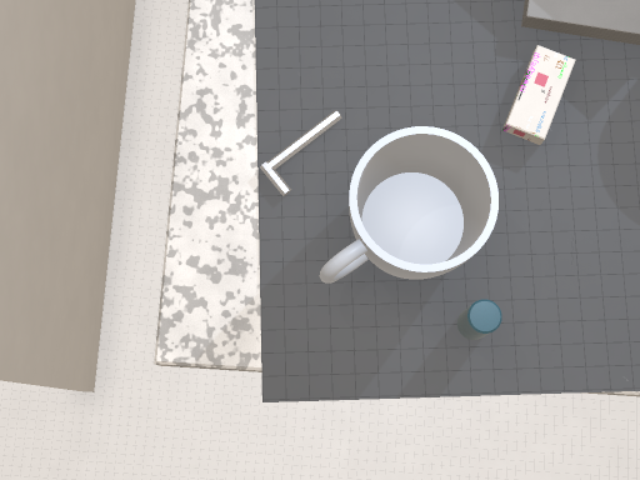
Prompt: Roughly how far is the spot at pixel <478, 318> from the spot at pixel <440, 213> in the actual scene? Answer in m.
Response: 0.09

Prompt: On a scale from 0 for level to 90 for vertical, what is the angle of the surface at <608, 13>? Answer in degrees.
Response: 0

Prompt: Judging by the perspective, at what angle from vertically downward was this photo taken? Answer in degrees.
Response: 11

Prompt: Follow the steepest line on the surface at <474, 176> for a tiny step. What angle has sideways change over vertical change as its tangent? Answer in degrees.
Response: 3

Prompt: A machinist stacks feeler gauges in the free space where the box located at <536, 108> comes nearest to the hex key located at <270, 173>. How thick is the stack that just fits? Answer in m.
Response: 0.12

